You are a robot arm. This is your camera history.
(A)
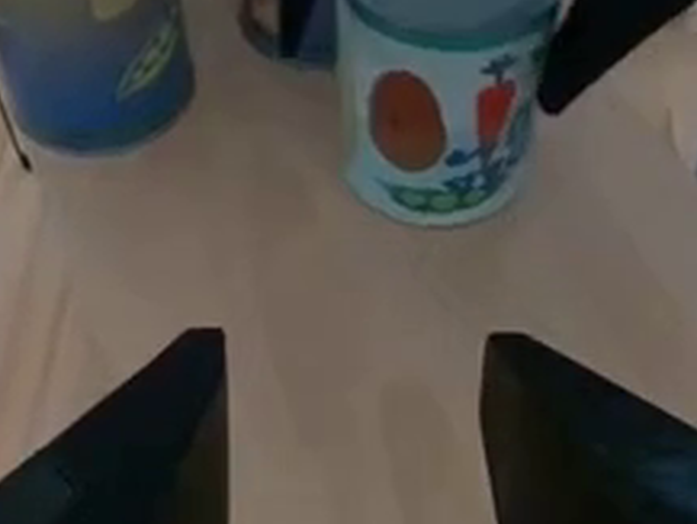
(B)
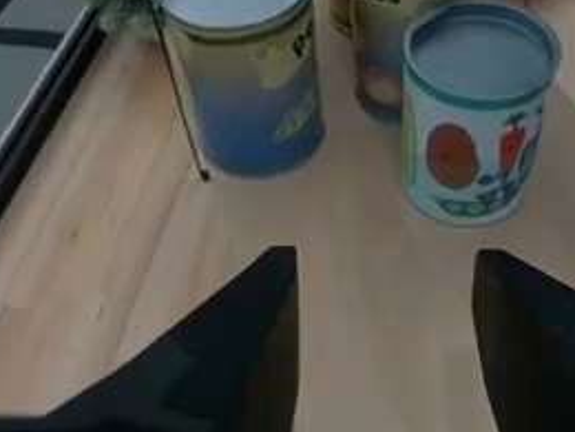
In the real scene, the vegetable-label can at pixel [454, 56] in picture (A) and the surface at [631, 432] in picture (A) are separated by 20.4 cm, point to point.
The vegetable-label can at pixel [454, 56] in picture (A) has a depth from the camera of 27.5 cm.
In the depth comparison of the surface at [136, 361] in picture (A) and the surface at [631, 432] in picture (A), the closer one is the surface at [631, 432] in picture (A).
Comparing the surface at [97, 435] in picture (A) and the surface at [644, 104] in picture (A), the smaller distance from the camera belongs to the surface at [97, 435] in picture (A).
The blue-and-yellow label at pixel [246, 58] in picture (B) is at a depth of 30.2 cm.
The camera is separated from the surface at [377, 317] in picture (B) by 31.5 cm.
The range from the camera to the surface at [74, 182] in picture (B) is 58.5 cm.
